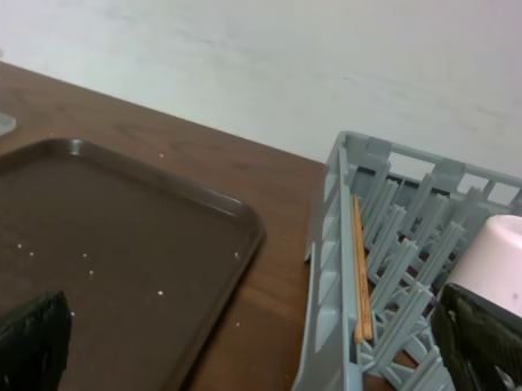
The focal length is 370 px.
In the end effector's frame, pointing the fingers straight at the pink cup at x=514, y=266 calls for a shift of 19 cm right and 9 cm down.
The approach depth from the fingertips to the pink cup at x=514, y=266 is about 14 cm.
